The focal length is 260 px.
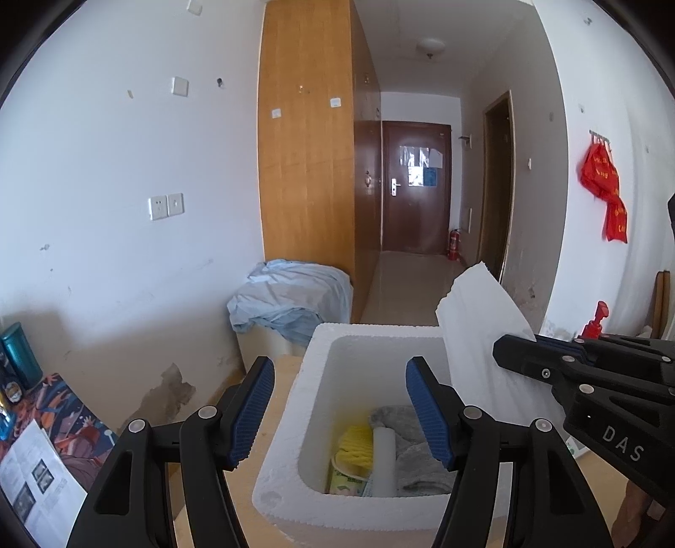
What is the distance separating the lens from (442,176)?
3.339 meters

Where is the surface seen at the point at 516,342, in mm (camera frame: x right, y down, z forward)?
(93, 26, 112)

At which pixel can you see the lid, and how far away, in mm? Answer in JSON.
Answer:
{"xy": [477, 333], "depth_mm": 142}

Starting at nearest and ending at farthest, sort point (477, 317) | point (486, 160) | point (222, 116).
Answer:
point (477, 317) < point (222, 116) < point (486, 160)

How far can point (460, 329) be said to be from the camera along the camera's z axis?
0.156 metres

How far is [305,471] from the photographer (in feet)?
0.403

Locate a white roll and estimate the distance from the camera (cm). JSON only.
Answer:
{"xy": [385, 460], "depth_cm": 18.7}

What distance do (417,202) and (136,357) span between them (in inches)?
149.38

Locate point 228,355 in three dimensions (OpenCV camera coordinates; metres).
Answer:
(-0.603, 0.342, 1.301)

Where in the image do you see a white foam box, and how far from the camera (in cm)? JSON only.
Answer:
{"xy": [283, 468], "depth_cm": 10.9}

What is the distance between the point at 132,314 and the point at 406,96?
413.3 cm

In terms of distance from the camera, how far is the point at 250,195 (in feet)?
4.489

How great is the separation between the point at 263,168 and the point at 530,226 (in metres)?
1.878

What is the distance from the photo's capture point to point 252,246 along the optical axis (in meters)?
1.471

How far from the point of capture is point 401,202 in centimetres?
363.8

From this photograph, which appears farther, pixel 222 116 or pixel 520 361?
pixel 222 116

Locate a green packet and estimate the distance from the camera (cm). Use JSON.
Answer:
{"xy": [346, 481], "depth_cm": 19.5}

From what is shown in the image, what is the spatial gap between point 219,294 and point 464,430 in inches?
50.95

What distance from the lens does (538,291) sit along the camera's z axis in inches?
53.91

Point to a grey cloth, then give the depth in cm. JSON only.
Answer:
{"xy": [422, 462], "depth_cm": 16.5}

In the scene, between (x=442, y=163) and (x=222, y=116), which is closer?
(x=222, y=116)

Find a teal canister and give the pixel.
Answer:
(19, 354)

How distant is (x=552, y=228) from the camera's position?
3.850 ft
